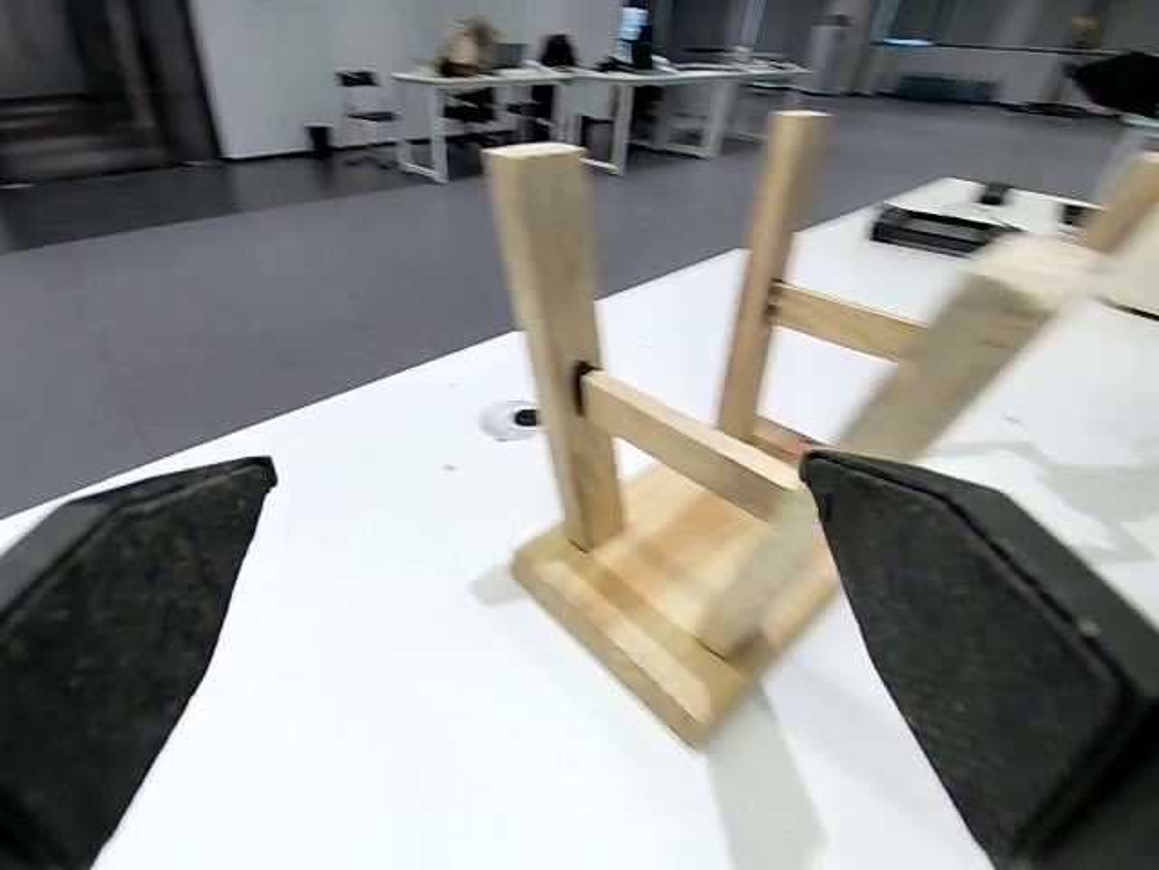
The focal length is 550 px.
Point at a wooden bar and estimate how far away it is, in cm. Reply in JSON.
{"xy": [721, 463], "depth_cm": 21.3}
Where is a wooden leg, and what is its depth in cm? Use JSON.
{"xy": [553, 164], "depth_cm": 20.5}
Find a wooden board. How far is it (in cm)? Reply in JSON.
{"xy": [634, 597], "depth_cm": 30.8}
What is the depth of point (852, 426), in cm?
13.6
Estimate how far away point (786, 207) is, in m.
0.312
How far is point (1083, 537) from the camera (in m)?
0.385
